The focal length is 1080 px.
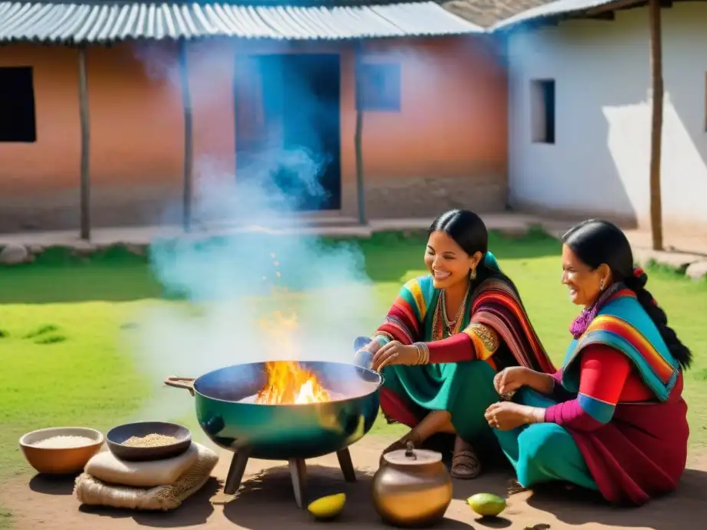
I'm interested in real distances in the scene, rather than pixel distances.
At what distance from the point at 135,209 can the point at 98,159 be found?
84 cm

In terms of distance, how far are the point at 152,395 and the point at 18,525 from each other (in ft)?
7.09

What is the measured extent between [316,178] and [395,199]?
4.45 ft

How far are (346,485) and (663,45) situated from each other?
31.7 feet

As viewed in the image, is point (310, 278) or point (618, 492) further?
point (310, 278)

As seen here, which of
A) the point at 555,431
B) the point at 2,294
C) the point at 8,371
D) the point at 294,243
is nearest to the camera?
the point at 555,431

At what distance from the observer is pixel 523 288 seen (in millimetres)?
10337

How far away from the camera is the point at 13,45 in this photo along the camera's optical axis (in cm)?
1433

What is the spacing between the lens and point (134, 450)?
4532 millimetres

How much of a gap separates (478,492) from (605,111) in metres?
10.5

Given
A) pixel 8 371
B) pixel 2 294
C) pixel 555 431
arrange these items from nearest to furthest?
pixel 555 431 < pixel 8 371 < pixel 2 294

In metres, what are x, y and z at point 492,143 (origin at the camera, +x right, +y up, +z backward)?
(2.10, 1.84, -16.26)

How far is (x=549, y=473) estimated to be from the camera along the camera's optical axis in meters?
4.37

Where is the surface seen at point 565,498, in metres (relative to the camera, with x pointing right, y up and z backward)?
(0.89, -0.98, -4.51)

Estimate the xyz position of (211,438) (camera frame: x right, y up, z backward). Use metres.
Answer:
(-0.59, -0.72, -4.47)

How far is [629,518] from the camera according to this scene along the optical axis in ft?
13.9

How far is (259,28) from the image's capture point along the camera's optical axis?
14.3 meters

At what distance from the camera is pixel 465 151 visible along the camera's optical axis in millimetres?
16090

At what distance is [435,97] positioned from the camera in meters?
15.8

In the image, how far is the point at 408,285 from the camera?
201 inches

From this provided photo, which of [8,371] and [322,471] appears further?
[8,371]

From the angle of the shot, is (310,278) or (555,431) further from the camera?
(310,278)

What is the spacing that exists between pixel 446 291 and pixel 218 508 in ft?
4.66
